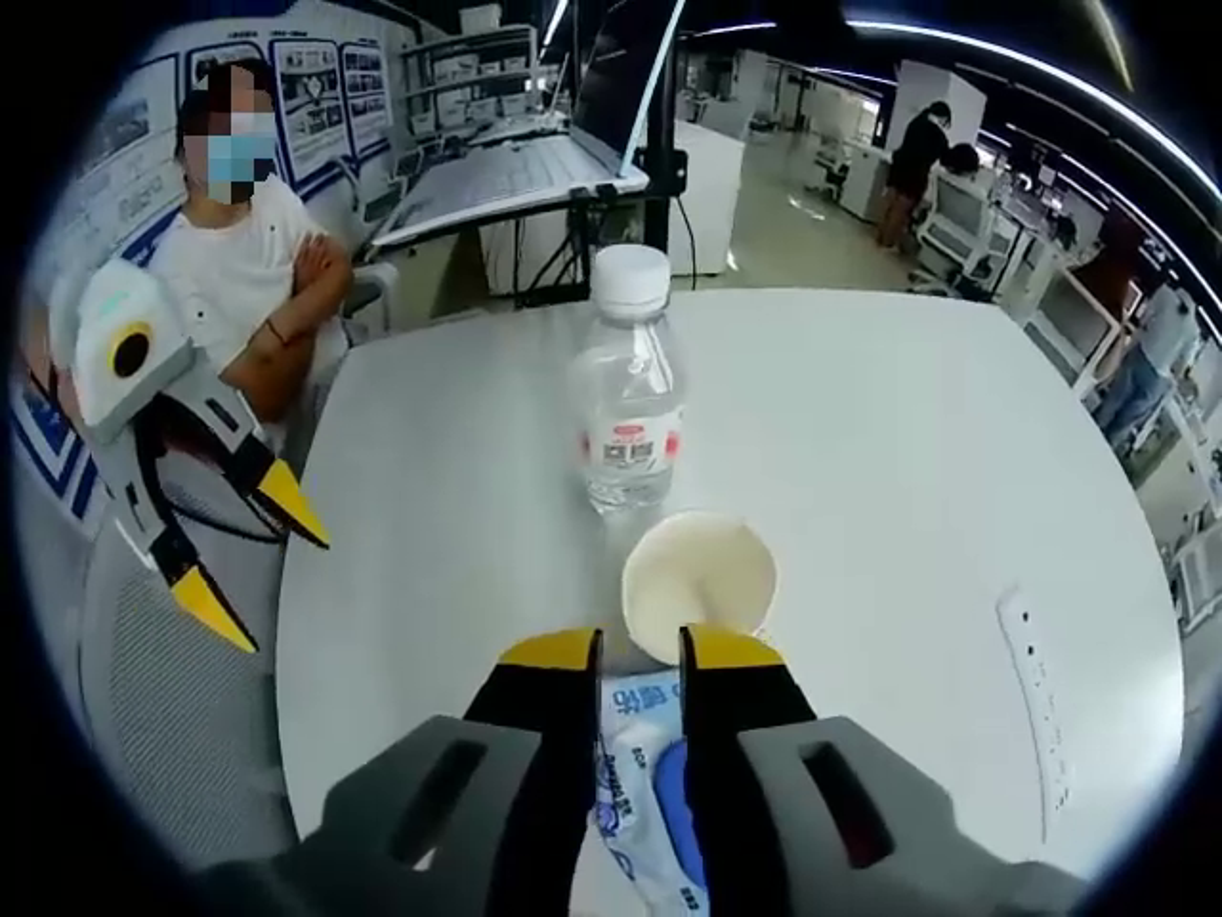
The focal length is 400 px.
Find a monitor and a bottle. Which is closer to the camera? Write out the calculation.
Monitor: at (621, 119), depth ~ 29.6 cm
Bottle: at (631, 386), depth ~ 17.5 cm
Comparison: 17.5 < 29.6
Closer: bottle
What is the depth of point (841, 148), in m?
2.856
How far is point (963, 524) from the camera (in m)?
0.261
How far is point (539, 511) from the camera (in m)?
0.275
